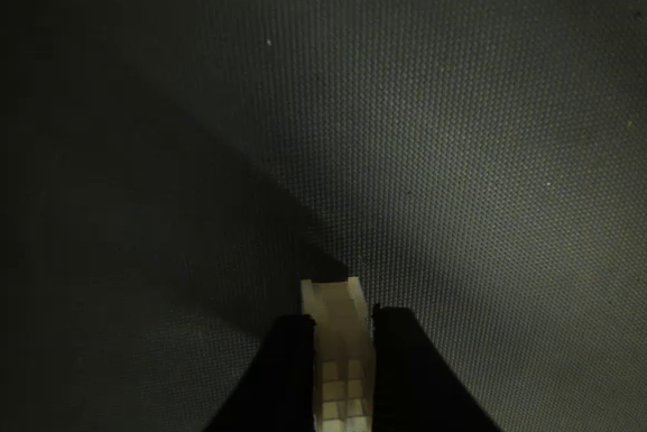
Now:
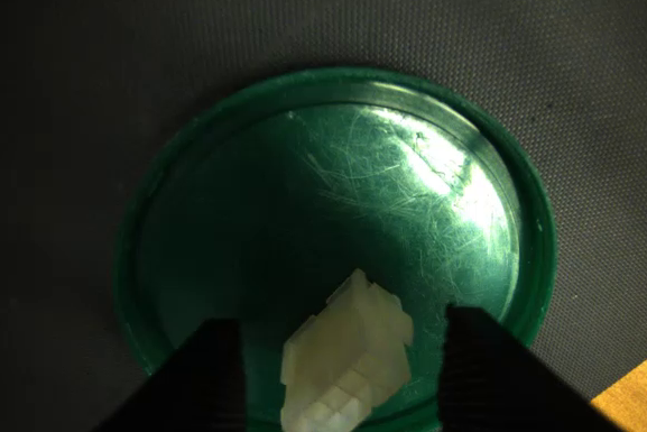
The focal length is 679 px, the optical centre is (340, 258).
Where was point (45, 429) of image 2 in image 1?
out of view
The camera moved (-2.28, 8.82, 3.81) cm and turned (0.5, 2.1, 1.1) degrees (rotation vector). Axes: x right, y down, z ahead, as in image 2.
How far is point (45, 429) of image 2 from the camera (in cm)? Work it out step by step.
In image 1: out of view, so can't triangulate
Depth by eye ≈ 16.2 cm
